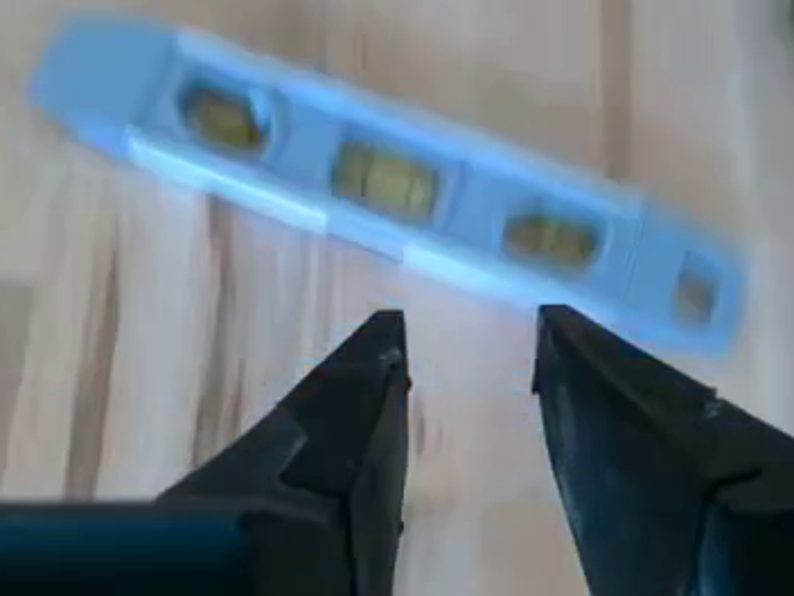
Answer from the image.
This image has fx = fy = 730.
Q: To grasp the silver level at 265,134, what opening width is needed, in meters? Return JSON.
A: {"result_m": 0.045}
Q: Actual length of the silver level at 265,134, please. Report lengths in meters. Return JSON.
A: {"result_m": 0.228}
